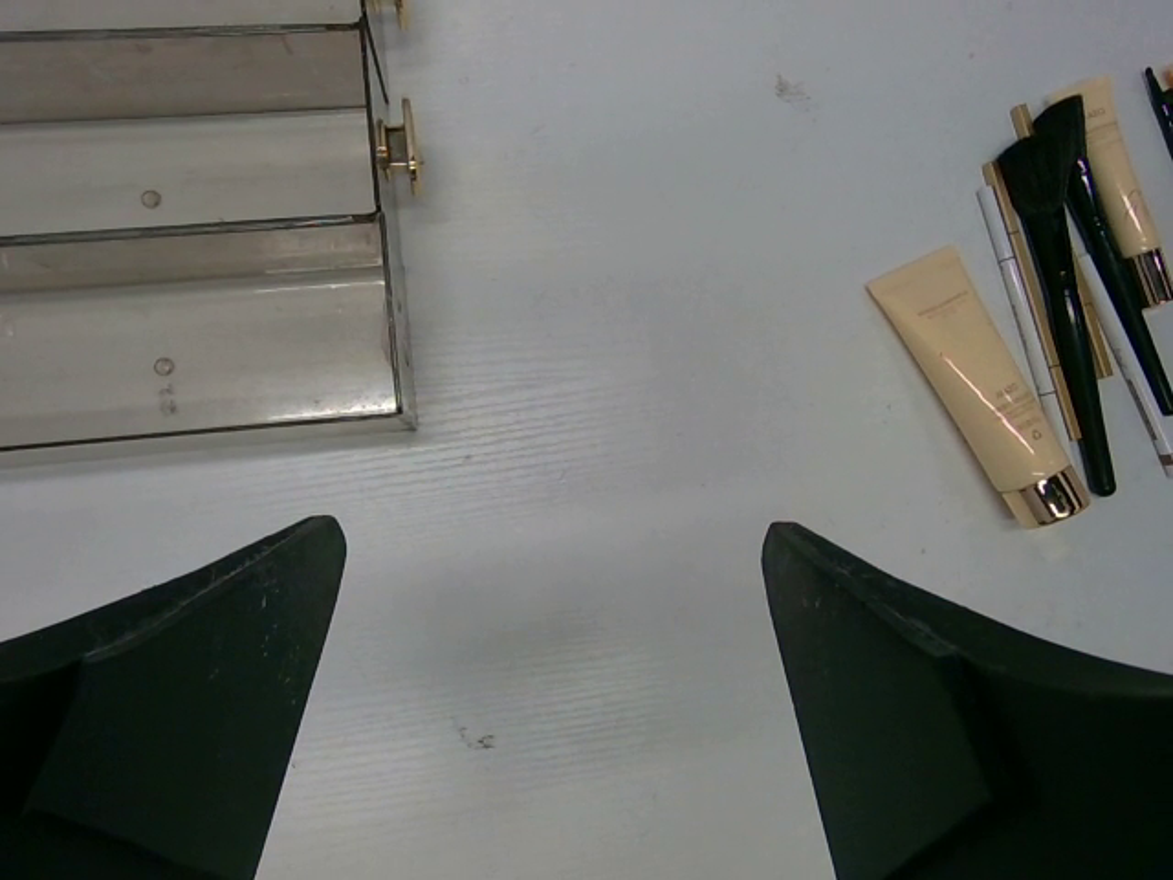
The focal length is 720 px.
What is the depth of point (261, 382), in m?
0.32
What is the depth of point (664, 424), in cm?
34.5
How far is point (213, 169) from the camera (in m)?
0.33
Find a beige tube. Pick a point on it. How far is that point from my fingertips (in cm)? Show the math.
Where the fingertips would meet: at (552, 532), depth ≈ 14.9 cm
Beige tube: at (926, 297), depth ≈ 35.7 cm
Forward = object depth - fingertip depth = 35.7 - 14.9 = 20.8 cm
Right of the fingertips ≈ 18.0 cm
Down from the fingertips ≈ -9.4 cm
Straight-line distance = sqrt(forward^2 + right^2 + down^2) = sqrt(20.8^2 + 18.0^2 + (-9.4)^2) = 29.1 cm
